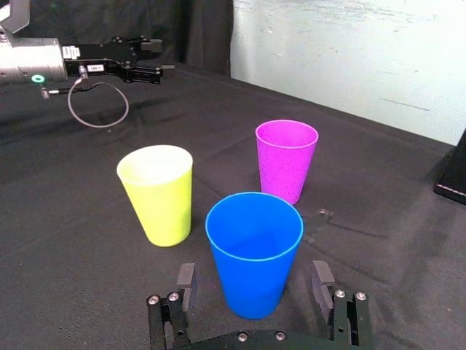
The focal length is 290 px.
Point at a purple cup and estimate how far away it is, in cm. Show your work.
Pixel: (285, 173)
Opposite edges: (257, 151), (309, 167)
Span in the image = sqrt((309 - 257)^2 + (167 - 151)^2) = 54 px
True span: about 5.5 cm
Depth = focal length * true span / span in the image = 290 * 5.5 / 54 = 29.5 cm
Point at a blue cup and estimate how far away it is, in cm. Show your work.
Pixel: (253, 227)
Opposite edges: (227, 303), (265, 194)
Span in the image = sqrt((265 - 227)^2 + (303 - 194)^2) = 115 px
True span: about 8.8 cm
Depth = focal length * true span / span in the image = 290 * 8.8 / 115 = 22.2 cm
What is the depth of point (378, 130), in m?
0.480
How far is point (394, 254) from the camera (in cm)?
26.9
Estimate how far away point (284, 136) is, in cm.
33.0
